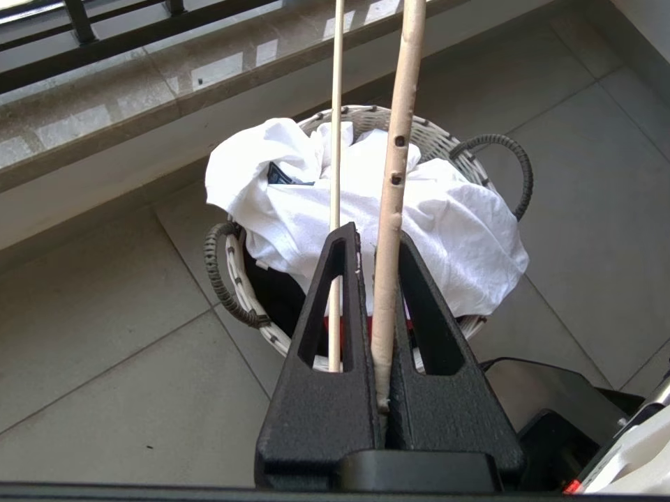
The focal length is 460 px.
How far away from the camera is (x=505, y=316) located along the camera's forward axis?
989mm

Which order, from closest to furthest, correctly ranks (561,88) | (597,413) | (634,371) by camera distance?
(597,413)
(634,371)
(561,88)

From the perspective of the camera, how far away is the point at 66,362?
30.23 inches

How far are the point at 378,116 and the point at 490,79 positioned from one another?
27.38 inches

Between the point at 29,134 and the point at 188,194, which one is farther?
the point at 188,194

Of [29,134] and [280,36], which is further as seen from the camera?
[280,36]

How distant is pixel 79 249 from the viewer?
0.829 metres

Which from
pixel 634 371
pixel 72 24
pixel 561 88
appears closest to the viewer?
pixel 72 24

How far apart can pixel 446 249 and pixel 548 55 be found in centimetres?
103.5

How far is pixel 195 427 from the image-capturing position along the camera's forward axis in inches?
30.72

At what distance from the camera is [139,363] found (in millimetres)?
794

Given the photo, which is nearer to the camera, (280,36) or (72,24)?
(72,24)

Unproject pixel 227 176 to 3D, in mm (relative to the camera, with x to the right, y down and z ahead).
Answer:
(-125, -87, 529)

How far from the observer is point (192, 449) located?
769 mm

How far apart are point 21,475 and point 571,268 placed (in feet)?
3.775

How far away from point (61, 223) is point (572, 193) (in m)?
1.126

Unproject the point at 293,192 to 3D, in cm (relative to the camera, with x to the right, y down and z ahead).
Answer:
(-4.8, -6.8, 52.4)

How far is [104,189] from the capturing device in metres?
0.768

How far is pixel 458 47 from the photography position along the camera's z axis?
3.741 ft

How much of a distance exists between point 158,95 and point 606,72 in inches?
49.55

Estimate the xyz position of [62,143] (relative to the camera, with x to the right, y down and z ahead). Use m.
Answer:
(-0.368, -0.145, 0.607)

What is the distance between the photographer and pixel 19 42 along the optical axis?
57.3 centimetres

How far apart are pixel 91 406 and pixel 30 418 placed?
9.3cm
